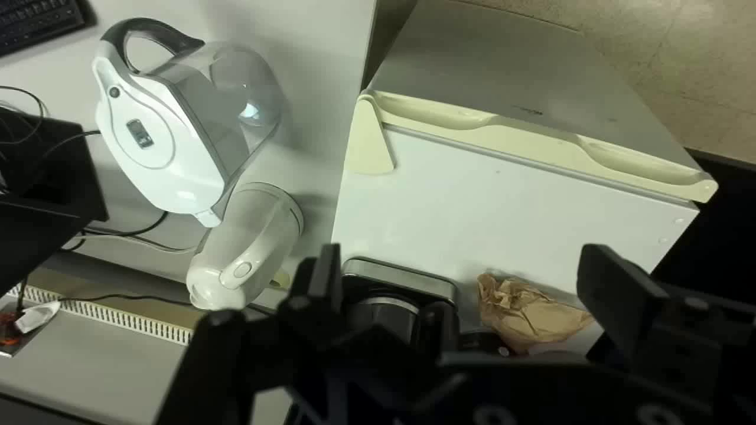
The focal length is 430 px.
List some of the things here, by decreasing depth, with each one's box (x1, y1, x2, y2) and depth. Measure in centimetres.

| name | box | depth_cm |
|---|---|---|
| white electric kettle | [187, 182, 304, 310] | 70.3 |
| brown paper bag | [478, 274, 594, 354] | 63.8 |
| white mini fridge | [333, 0, 718, 302] | 57.1 |

